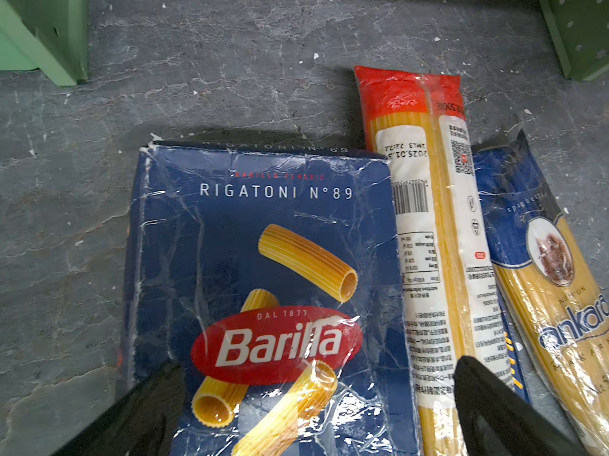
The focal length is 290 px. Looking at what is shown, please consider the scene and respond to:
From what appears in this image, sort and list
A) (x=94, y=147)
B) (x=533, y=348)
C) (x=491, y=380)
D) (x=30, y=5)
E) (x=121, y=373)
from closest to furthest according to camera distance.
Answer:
(x=491, y=380) < (x=121, y=373) < (x=30, y=5) < (x=94, y=147) < (x=533, y=348)

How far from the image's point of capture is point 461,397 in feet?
0.301

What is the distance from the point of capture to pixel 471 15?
0.303 m

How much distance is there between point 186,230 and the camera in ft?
0.495

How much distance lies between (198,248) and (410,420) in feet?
0.457

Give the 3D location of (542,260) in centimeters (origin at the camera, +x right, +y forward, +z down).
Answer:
(20.2, 23.1, 2.6)

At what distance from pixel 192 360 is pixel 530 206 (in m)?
0.279

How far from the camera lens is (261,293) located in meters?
0.156

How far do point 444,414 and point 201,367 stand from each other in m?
0.133

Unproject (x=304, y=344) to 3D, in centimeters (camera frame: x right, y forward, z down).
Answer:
(0.1, 15.5, 5.8)

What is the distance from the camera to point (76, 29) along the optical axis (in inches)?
8.50

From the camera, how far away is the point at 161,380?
8.9 centimetres

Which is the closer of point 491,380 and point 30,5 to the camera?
point 491,380

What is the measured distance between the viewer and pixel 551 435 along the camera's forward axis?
61mm

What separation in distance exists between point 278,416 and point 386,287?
8.4cm

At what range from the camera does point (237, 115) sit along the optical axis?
0.773ft

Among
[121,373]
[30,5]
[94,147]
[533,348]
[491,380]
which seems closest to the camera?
[491,380]

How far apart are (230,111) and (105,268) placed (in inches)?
5.56

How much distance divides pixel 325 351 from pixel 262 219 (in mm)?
75

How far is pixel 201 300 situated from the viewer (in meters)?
0.148

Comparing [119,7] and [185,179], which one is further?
[119,7]

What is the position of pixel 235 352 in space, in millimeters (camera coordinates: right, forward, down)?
(-34, 148, 58)

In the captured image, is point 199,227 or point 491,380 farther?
point 199,227
